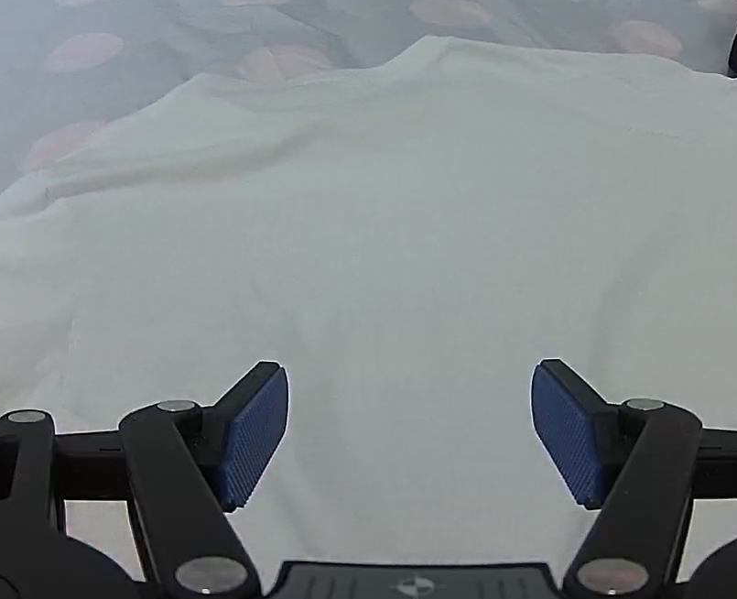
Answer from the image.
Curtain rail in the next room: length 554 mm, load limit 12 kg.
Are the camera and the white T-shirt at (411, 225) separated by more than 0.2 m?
yes
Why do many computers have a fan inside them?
A fan moves air through the computer to keep its parts from overheating.
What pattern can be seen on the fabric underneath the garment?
Pale pink spots on grey
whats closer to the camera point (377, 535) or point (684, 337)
Point (377, 535) is closer.
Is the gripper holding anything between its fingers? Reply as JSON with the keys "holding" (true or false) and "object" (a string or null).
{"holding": false, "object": null}
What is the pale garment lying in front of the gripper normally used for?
It is normally worn on the upper body as clothing.
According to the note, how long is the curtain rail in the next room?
554 mm
